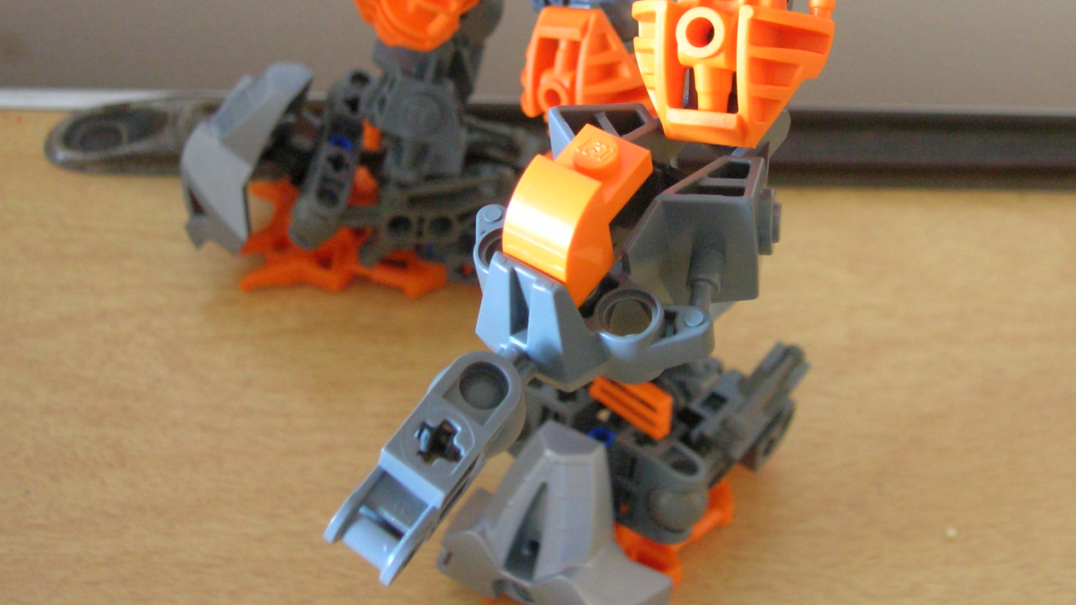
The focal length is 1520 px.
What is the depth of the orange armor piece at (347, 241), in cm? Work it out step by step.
Edges: (243, 276), (444, 284)
Real size ≈ 4.0 cm
Apparent size = sqrt((444 - 243)^2 + (284 - 276)^2) = 201 px
Distance from the camera = focal length * real size / apparent size = 1520 * 4.0 / 201 = 30.2 cm
